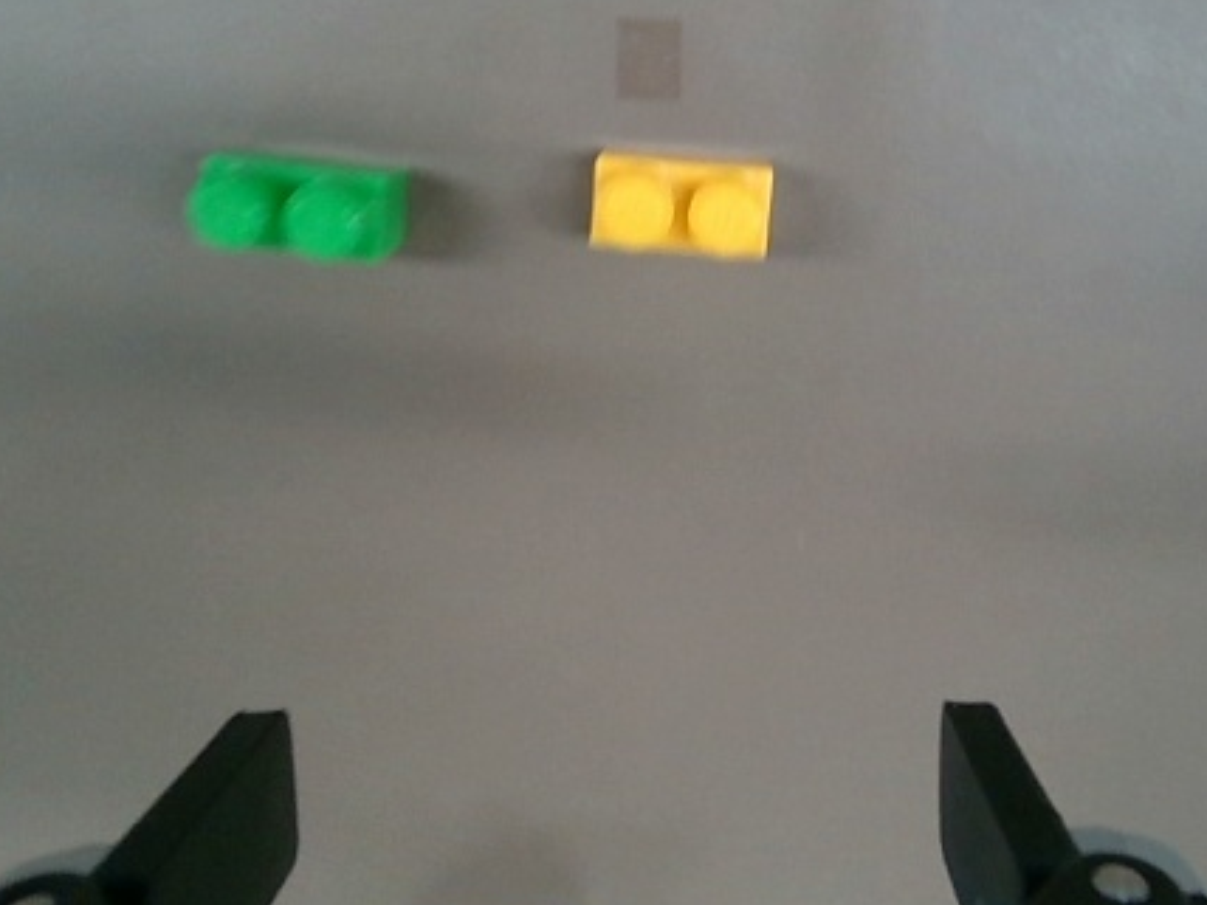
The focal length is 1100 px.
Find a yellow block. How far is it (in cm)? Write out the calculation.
Pixel: (666, 204)
Edge pixels: (593, 199), (767, 213)
Size in pixels = sqrt((767 - 593)**2 + (213 - 199)**2) = 175 px
Real size ~ 5.9 cm
Depth = focal length * real size / size in pixels = 1100 * 5.9 / 175 = 37.1 cm
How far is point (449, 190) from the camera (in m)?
0.421
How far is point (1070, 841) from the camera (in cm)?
11.4
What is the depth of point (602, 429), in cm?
44.2
